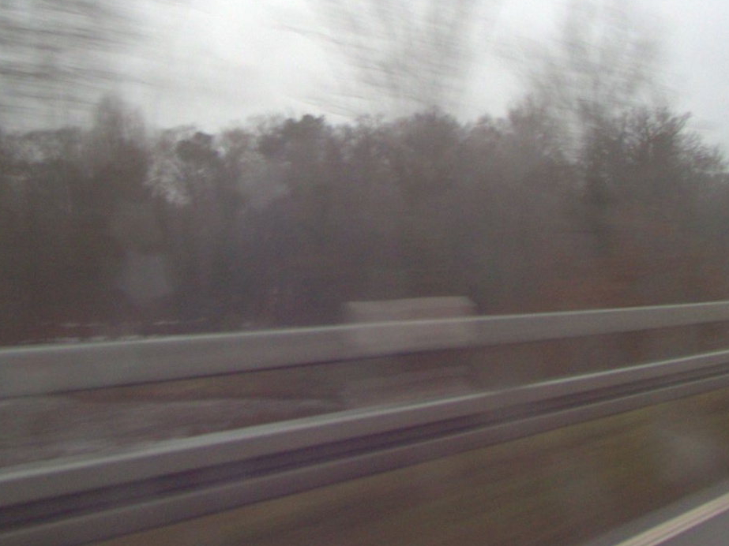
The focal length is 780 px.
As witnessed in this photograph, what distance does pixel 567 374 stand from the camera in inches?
488

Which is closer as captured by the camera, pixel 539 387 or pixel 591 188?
pixel 539 387

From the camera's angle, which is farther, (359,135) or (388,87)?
(388,87)

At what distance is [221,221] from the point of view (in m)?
70.8

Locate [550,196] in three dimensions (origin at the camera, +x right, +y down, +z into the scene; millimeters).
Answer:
(3414, -1383, 14974)

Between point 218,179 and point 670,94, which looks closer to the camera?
point 670,94

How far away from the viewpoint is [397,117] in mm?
12975

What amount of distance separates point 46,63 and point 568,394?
11441 mm

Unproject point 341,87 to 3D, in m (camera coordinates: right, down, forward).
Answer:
(-0.42, -3.06, 13.39)

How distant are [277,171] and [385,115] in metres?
2.08

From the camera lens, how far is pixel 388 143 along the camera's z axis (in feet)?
41.8

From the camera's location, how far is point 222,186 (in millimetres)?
70912

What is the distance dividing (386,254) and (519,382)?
270 cm

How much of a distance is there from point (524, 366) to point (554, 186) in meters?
3.74

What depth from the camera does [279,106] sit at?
1220cm

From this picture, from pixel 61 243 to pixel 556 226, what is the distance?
8.83 metres

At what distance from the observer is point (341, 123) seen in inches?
449

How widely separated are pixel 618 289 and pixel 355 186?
6089mm

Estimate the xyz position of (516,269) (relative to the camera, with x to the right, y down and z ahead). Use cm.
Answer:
(271, -7, 1446)

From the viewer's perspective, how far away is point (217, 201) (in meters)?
66.1

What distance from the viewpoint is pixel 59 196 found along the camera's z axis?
702 cm

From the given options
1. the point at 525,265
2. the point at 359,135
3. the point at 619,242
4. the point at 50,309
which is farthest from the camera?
the point at 619,242

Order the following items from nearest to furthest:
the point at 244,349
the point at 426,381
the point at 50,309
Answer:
1. the point at 50,309
2. the point at 244,349
3. the point at 426,381
